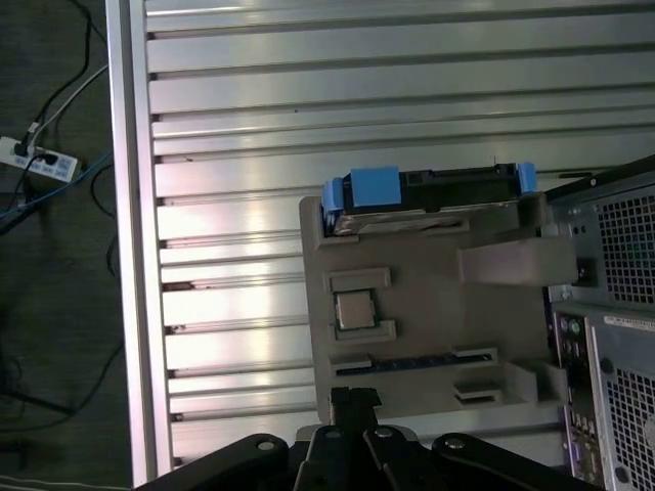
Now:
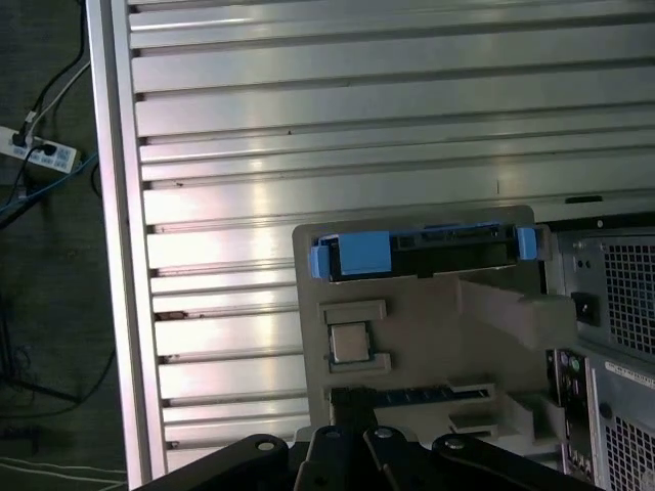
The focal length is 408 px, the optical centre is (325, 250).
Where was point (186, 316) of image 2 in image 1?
[193, 287]
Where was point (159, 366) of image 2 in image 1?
[165, 337]
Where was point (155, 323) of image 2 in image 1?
[162, 294]
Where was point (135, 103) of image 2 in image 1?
[149, 82]
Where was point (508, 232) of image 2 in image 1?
[509, 170]
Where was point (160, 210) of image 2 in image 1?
[170, 183]
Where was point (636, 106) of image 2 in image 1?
[621, 88]
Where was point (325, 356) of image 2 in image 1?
[331, 323]
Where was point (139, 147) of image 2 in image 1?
[152, 123]
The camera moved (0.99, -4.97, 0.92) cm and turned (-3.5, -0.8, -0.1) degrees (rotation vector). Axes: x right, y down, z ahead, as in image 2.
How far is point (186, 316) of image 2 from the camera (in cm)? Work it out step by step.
In image 1: (193, 287)
Lens distortion: small
Without the rotation = (193, 287) rotated by (3.5, 0.8, 0.1) degrees = (200, 262)
Parallax in y = 262 - 316 = -54 px
Pixels from centre = 262 - 250 = 12 px
Depth = (focal length * move down - pixels from centre * move ahead) / parallax = (408 * (-4.97) - 12 * 0.92) / (-54) = (-2027.76 - 11.04) / (-54) = -2038.8 / (-54) = 37.8 cm
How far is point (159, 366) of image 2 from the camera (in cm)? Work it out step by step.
In image 1: (165, 337)
Lens distortion: small
Without the rotation = (165, 337) rotated by (3.5, 0.8, 0.1) degrees = (173, 311)
Parallax in y = 311 - 366 = -55 px
Pixels from centre = 311 - 250 = 61 px
Depth = (focal length * move down - pixels from centre * move ahead) / parallax = (408 * (-4.97) - 61 * 0.92) / (-55) = (-2027.76 - 56.12) / (-55) = -2083.88 / (-55) = 37.9 cm
